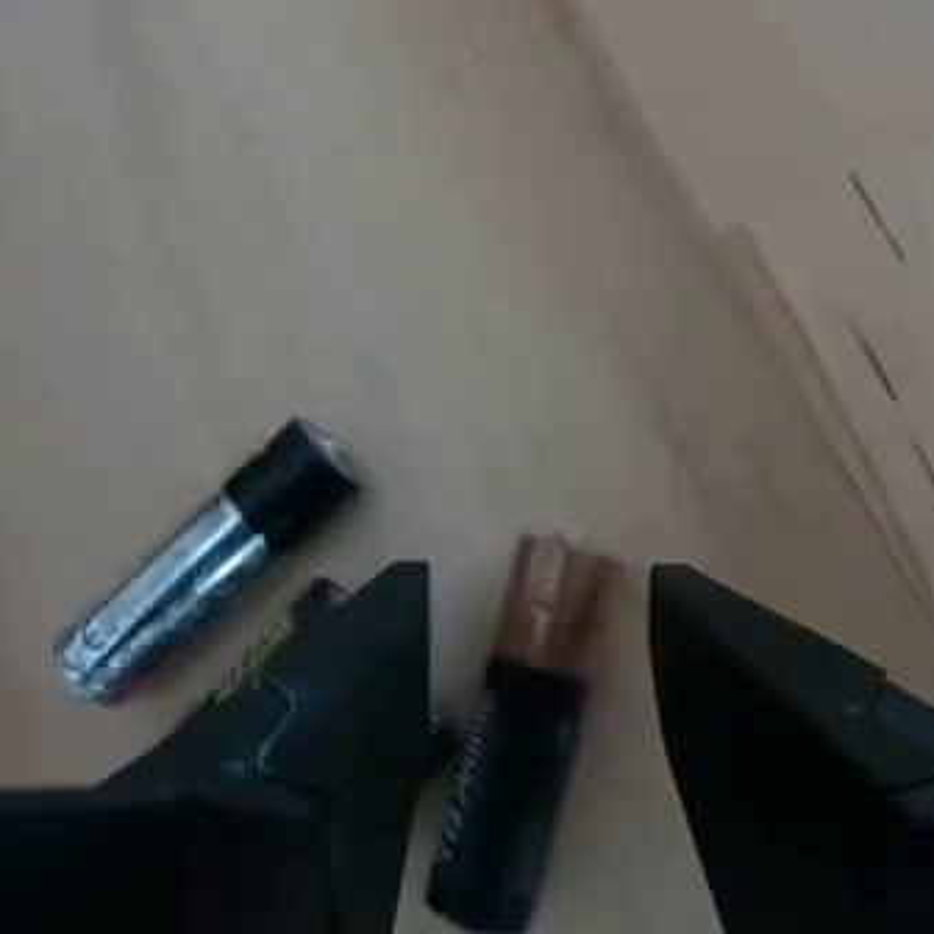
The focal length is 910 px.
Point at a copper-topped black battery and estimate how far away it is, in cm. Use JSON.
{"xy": [518, 751], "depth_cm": 11.1}
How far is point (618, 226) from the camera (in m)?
0.130
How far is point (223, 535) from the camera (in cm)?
12.4
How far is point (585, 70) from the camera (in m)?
0.135
